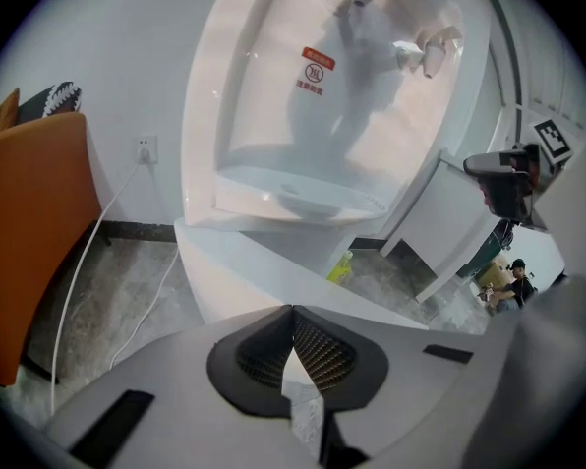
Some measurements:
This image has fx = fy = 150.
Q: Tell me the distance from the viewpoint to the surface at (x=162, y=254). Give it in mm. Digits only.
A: 486
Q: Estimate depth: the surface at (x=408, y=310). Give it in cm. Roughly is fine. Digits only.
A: 63
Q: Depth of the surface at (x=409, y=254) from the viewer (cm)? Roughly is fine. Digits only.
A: 105
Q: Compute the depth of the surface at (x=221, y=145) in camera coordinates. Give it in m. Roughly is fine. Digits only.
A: 0.11
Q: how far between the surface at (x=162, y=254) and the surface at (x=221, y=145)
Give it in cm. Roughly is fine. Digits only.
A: 62
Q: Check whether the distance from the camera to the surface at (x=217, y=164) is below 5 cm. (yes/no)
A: No.
